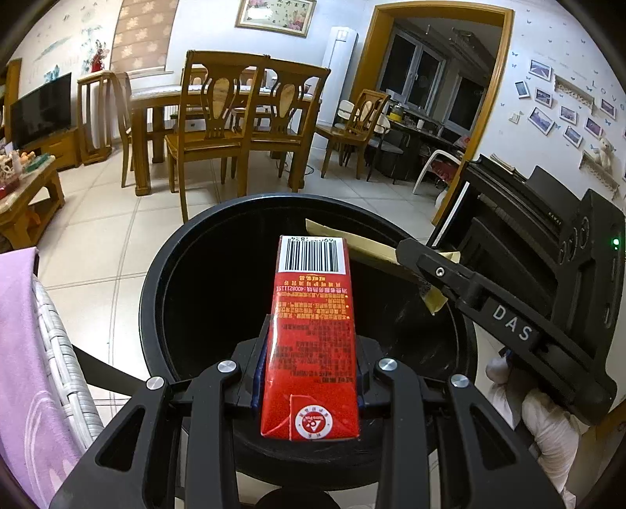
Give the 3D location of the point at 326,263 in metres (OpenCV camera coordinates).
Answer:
(0.008, 0.001, 0.109)

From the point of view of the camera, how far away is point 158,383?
64 mm

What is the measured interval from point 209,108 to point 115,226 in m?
0.967

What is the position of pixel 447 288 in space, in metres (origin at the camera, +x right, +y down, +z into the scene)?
(0.083, 0.016, 0.127)

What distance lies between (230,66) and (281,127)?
643mm

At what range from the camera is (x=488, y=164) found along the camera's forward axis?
1.211 m

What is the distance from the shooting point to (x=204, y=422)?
0.168 feet

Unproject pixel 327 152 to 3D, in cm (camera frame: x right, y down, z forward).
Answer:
(18.5, -108.5, 224.1)

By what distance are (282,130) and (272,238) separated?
1.527 meters

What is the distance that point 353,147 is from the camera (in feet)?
9.236

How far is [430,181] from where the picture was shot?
3.475 m

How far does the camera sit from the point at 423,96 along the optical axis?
3.467 m

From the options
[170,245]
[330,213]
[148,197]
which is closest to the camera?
[170,245]

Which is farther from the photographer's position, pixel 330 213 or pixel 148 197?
pixel 148 197

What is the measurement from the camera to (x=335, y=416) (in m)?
0.068

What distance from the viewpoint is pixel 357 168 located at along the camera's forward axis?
2595 millimetres

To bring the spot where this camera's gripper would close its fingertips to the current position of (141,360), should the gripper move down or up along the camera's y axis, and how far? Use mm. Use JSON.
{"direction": "down", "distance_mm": 350}

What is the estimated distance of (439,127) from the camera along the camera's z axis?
3.530 m

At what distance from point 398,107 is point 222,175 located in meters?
2.407

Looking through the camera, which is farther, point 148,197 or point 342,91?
point 342,91

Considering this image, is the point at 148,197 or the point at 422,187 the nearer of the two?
the point at 148,197

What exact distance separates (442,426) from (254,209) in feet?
0.793

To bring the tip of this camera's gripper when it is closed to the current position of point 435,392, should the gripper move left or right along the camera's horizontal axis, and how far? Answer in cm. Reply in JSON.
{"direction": "right", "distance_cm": 4.4}

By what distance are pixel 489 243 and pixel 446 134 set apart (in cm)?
375.8

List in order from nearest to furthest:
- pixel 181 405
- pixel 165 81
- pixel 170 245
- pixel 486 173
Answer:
pixel 181 405 < pixel 170 245 < pixel 486 173 < pixel 165 81

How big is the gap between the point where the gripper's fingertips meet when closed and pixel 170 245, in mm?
127

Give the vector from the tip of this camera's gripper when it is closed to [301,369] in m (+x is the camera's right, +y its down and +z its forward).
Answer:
(-0.002, 0.003, -0.051)
